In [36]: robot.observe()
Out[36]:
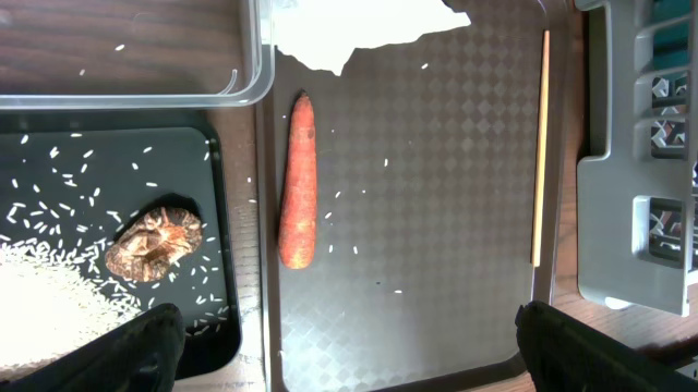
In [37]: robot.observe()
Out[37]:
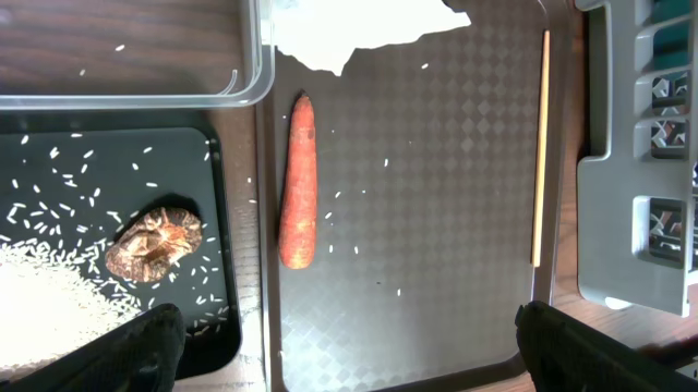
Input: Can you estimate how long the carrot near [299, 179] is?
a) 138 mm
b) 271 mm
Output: a)
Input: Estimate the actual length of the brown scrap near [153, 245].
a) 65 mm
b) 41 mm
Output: a)
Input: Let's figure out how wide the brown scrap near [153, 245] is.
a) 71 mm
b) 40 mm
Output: b)
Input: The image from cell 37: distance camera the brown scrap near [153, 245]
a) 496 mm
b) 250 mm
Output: b)
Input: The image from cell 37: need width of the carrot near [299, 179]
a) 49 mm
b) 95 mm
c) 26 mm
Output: c)
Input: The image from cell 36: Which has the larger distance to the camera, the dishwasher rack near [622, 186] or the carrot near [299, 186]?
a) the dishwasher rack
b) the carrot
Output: a)
